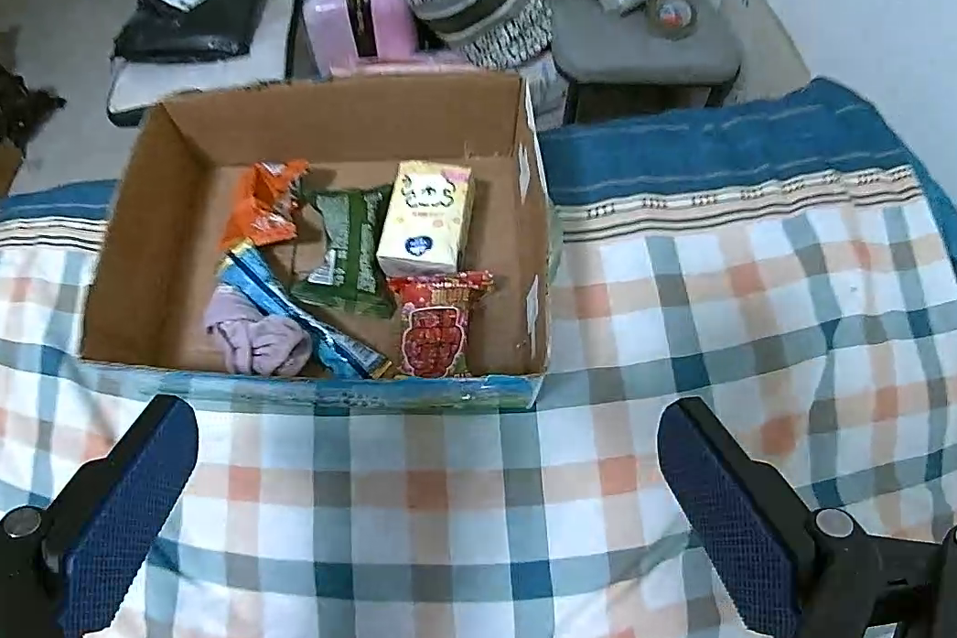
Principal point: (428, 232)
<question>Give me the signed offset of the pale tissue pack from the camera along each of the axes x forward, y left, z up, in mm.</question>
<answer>(448, -1, 18)</answer>
